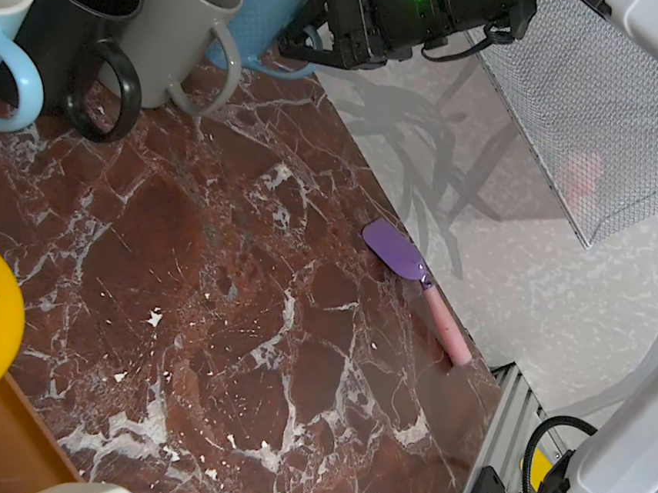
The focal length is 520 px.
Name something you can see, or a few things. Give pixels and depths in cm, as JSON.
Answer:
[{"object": "grey mug", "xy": [186, 4], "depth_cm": 39.3}]

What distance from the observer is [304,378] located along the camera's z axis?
1.479 ft

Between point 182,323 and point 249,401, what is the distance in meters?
0.08

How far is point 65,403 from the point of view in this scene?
31.2 cm

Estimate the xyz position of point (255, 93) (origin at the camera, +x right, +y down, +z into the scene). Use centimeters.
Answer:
(-7.8, -15.3, 59.6)

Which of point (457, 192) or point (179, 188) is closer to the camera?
point (179, 188)

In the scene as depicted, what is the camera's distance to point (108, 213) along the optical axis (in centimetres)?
39.4

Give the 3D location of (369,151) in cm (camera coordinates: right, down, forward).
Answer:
(6.4, -12.7, 78.6)

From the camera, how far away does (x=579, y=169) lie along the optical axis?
0.57 meters

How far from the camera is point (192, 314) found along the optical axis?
40.3 centimetres

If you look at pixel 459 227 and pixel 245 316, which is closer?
pixel 245 316

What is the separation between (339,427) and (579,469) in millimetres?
209

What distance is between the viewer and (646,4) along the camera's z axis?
0.33 metres

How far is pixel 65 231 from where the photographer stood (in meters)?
0.37

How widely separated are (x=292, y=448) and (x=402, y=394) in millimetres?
170

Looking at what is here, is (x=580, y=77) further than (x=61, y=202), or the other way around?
(x=580, y=77)

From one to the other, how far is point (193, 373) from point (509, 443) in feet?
1.49

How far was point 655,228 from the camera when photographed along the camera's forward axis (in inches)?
24.79
